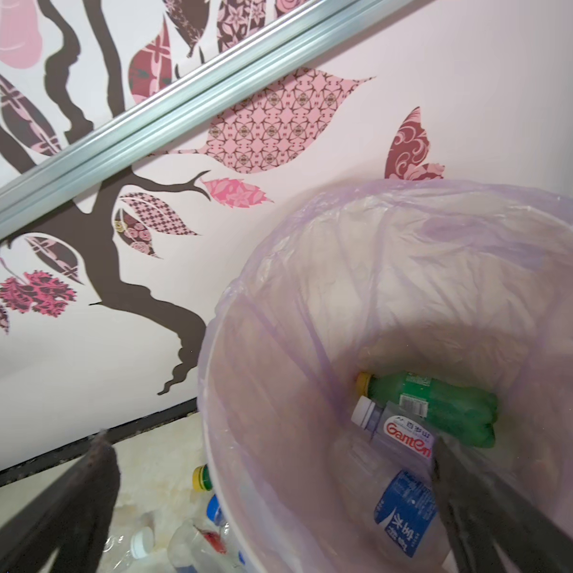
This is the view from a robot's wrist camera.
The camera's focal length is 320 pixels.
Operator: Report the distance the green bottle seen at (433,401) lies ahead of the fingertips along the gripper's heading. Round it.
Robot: About 21 cm, forward only.
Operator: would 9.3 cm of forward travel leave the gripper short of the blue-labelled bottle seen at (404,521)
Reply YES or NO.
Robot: YES
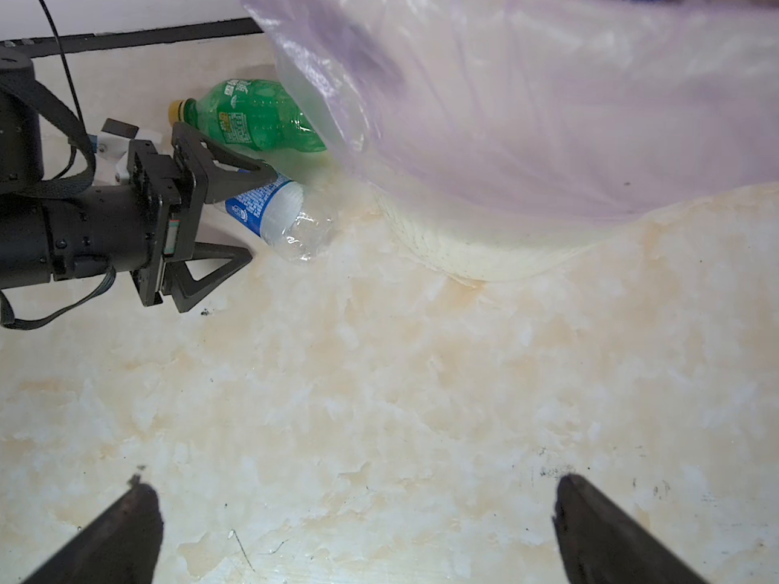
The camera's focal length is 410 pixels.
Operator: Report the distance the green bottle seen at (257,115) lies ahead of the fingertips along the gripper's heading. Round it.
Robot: About 32 cm, forward only.
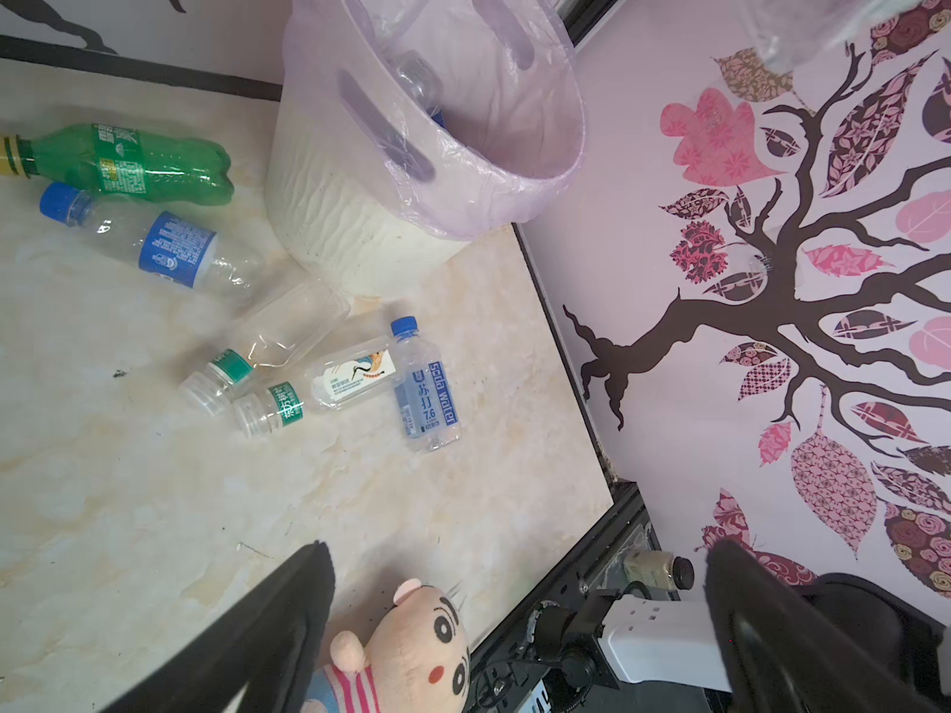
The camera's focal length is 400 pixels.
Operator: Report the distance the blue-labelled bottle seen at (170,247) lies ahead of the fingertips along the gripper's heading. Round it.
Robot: About 30 cm, forward only.
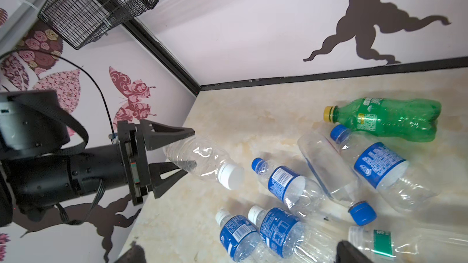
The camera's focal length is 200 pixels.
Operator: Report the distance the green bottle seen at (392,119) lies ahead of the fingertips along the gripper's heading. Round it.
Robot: About 22 cm, forward only.
